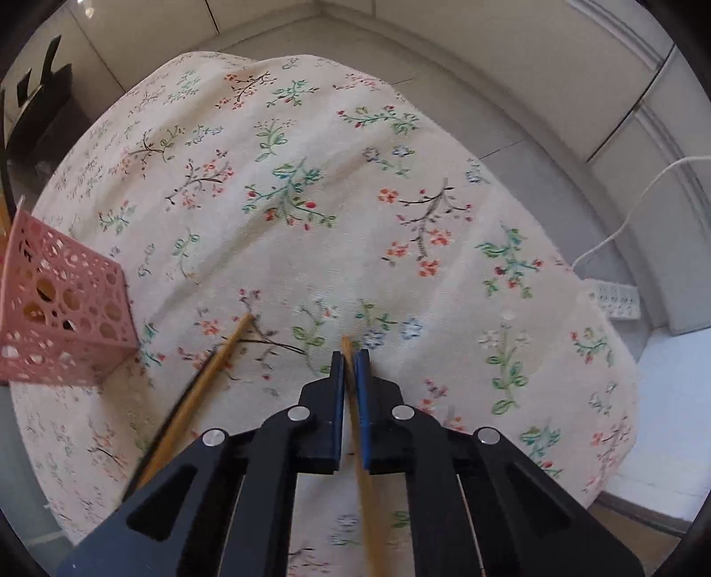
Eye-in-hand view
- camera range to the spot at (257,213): 14 cm.
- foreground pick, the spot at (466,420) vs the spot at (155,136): The spot at (466,420).
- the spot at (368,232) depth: 14 cm.
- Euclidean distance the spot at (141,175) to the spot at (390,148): 20 cm.
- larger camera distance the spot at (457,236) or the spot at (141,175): The spot at (141,175).
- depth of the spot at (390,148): 15 cm.
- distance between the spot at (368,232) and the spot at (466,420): 11 cm.
